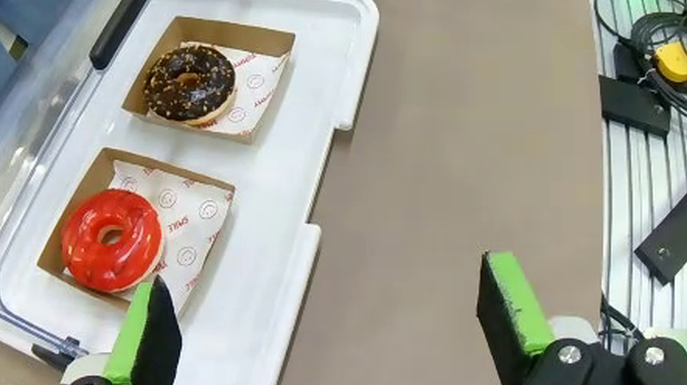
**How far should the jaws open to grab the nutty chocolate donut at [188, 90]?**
8.9 centimeters

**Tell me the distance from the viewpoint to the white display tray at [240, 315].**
I'd estimate 43.3 centimeters.

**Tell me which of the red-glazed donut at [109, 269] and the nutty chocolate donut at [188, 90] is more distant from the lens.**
The nutty chocolate donut is more distant.

